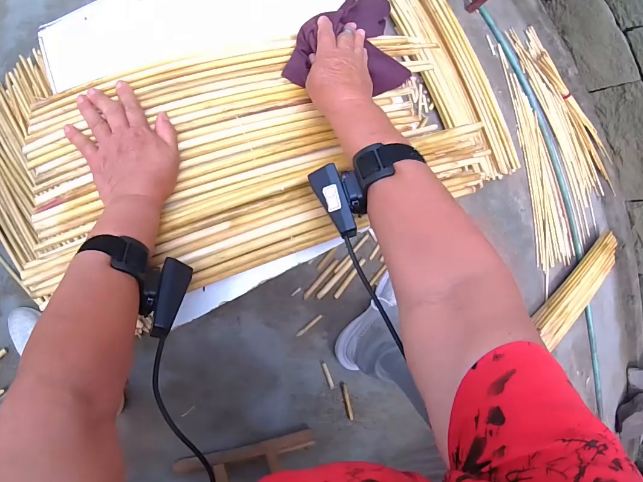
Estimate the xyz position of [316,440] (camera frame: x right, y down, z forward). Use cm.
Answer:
(-0.5, 40.5, 68.0)

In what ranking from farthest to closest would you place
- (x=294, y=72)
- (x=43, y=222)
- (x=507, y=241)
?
1. (x=507, y=241)
2. (x=294, y=72)
3. (x=43, y=222)

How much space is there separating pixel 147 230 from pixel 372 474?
0.890 ft

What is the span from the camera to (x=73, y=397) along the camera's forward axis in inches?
6.47

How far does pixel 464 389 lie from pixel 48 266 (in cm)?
39.1

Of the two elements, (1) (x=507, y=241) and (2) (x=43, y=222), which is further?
(1) (x=507, y=241)

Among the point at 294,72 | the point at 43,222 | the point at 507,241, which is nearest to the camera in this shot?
the point at 43,222

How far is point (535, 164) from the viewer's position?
0.89m

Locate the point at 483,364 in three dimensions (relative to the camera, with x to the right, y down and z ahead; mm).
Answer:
(98, 70, 197)

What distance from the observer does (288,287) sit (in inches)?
26.20

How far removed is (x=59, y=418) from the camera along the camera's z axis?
148mm

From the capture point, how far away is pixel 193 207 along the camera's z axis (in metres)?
0.36

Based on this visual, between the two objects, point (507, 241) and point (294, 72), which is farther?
point (507, 241)

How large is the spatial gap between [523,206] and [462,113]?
0.972ft

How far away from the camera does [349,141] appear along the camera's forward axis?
33.7 cm

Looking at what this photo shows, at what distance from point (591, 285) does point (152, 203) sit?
1177 millimetres

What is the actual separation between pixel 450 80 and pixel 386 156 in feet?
1.98

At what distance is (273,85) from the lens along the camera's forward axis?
0.41 metres

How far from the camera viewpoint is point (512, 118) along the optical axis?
0.86 m

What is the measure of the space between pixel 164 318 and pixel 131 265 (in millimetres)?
55

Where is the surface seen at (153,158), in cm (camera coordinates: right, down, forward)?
(-16.1, -8.4, 33.1)

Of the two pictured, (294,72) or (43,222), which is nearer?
(43,222)

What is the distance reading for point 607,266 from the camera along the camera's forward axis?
38.28 inches
